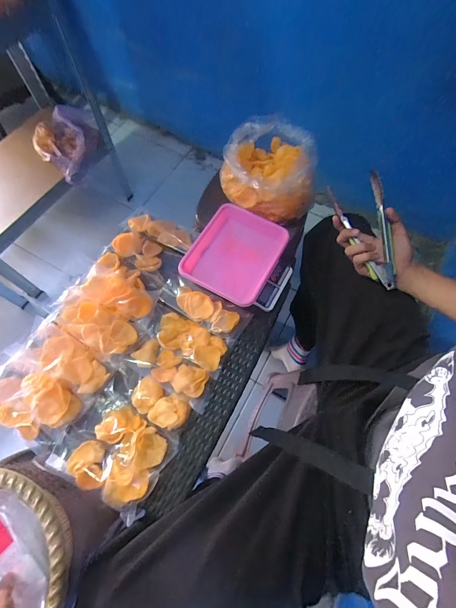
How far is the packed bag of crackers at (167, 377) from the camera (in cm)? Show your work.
Edges: (130, 355), (206, 402)
Actual size: about 18.0 cm
Apparent size = sqrt((206 - 130)^2 + (402 - 355)^2) = 89 px
Focal length: about 290 px
Depth = focal length * actual size / apparent size = 290 * 18.0 / 89 = 58.7 cm
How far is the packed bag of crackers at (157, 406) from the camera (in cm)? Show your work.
Edges: (134, 387), (185, 422)
Actual size: about 12.0 cm
Apparent size = sqrt((185 - 134)^2 + (422 - 387)^2) = 62 px
Depth = focal length * actual size / apparent size = 290 * 12.0 / 62 = 56.1 cm
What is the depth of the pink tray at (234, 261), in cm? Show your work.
Edges: (255, 214), (212, 293)
Actual size: about 20.5 cm
Apparent size = sqrt((255 - 212)^2 + (293 - 214)^2) = 90 px
Depth = focal length * actual size / apparent size = 290 * 20.5 / 90 = 66.1 cm
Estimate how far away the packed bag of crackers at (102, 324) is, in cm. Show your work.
Edges: (64, 307), (134, 346)
Actual size: about 16.4 cm
Apparent size = sqrt((134 - 64)^2 + (346 - 307)^2) = 80 px
Depth = focal length * actual size / apparent size = 290 * 16.4 / 80 = 59.5 cm
